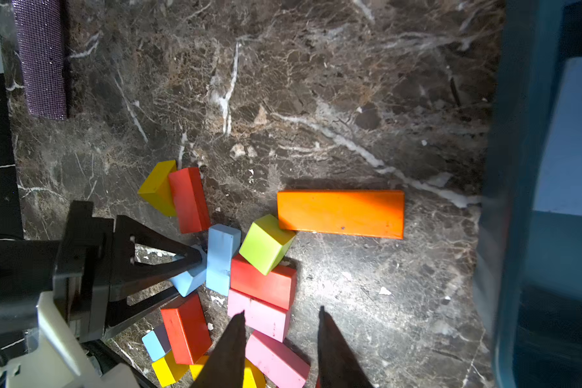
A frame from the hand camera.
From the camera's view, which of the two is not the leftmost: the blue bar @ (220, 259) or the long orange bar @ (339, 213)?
the long orange bar
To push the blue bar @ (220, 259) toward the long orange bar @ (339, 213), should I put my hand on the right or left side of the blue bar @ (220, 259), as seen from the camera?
left
